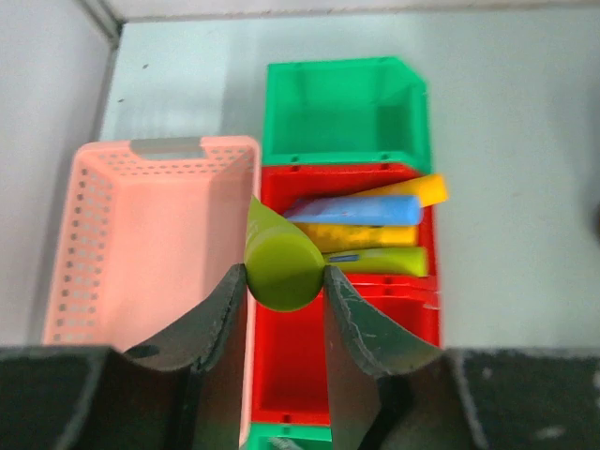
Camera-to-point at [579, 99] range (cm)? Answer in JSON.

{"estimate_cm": 47}

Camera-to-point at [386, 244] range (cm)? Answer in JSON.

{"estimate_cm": 40}

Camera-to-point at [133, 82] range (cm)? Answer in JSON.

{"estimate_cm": 56}

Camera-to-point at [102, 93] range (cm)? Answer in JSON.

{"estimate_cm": 60}

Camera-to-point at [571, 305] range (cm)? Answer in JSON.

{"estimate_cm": 42}

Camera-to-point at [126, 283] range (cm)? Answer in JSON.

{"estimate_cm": 48}

